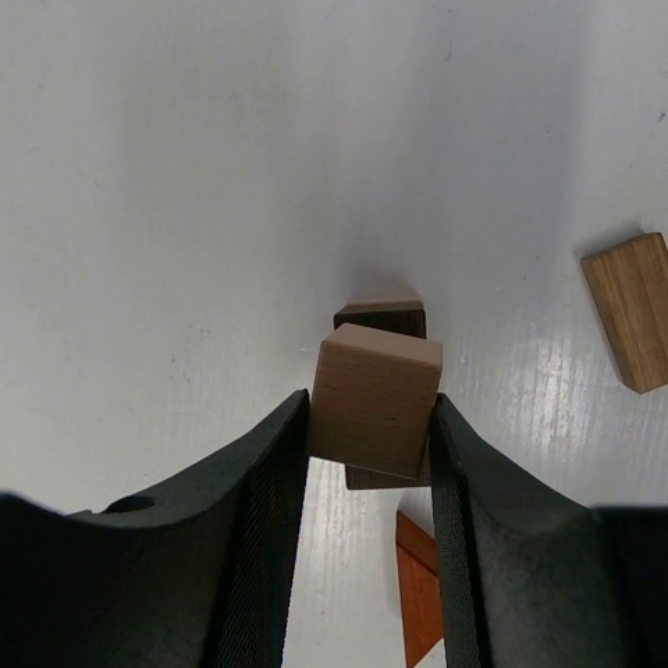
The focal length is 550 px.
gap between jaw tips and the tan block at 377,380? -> Around 1.1 centimetres.
